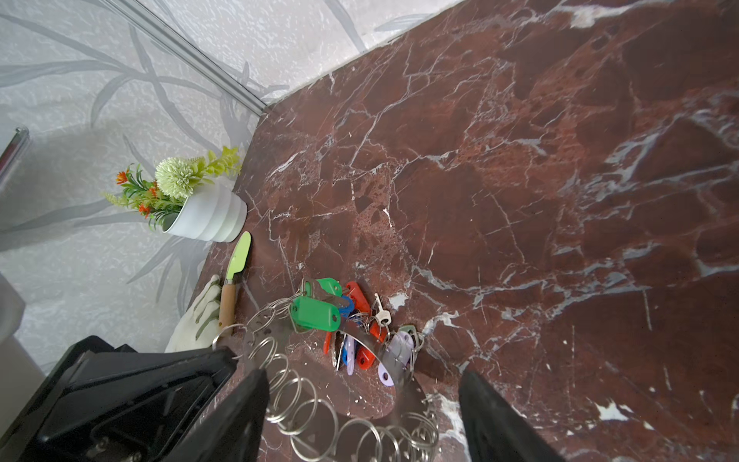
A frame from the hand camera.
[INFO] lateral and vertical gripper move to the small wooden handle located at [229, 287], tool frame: left by 22.6 cm and down by 20.0 cm
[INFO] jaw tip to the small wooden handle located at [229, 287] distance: 43.3 cm
